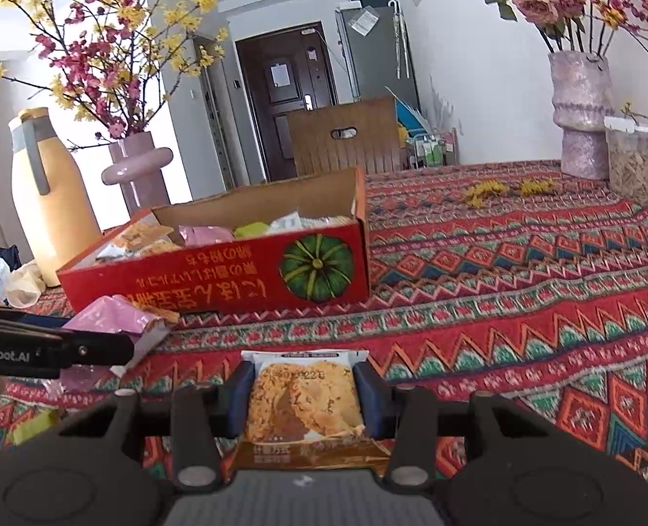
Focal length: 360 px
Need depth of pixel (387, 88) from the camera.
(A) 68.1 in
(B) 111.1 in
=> (B) 111.1 in
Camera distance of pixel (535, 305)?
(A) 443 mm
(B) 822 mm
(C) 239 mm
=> (C) 239 mm
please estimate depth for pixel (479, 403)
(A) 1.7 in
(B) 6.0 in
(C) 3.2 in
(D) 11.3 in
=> (C) 3.2 in
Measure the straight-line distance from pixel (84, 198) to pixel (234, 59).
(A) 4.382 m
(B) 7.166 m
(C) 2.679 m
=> (A) 4.382 m
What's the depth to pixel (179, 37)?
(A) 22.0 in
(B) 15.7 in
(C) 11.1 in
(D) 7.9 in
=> (A) 22.0 in
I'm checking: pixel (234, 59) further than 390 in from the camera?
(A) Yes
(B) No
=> (B) No
